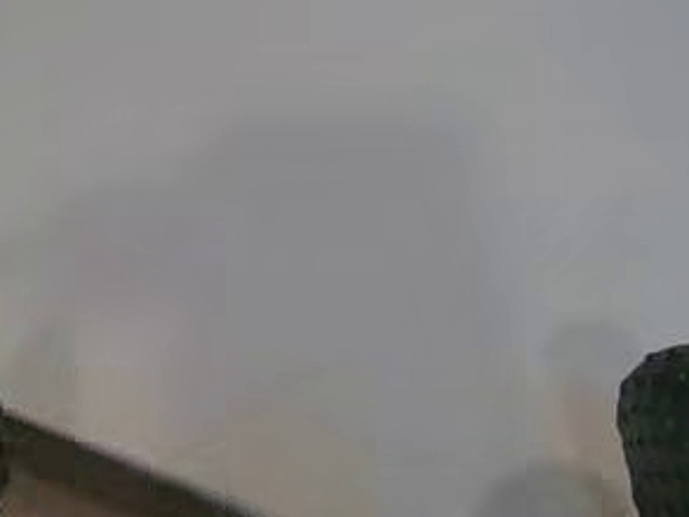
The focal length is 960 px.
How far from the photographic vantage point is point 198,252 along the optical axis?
153mm

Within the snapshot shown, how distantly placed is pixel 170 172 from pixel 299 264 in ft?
0.11

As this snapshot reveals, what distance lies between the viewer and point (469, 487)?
4.74 inches

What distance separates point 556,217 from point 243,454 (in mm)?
62

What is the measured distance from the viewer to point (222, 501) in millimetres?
121

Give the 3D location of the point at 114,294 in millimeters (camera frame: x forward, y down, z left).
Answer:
(148, 6, 36)

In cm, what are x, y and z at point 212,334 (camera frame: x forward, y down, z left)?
(14.1, 1.2, 2.0)

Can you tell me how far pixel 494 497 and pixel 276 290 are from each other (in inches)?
1.85

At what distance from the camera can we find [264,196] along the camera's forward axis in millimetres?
161

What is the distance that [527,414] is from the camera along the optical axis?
128 mm

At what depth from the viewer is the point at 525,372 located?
132 millimetres

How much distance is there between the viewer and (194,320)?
0.468 feet

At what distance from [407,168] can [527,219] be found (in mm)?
23

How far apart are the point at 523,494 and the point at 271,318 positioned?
0.04 meters

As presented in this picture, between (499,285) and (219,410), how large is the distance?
4.5 centimetres

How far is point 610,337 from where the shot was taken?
0.14 meters

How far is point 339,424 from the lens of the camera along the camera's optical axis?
0.422ft

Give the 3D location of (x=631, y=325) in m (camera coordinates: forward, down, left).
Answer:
(0.137, 0.010, -0.039)
